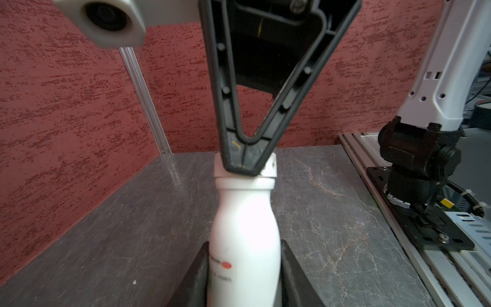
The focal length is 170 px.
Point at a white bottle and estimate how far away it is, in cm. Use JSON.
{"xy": [244, 258], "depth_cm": 7.1}
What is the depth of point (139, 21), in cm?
9.9
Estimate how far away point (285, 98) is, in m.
0.07
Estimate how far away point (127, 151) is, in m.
0.63
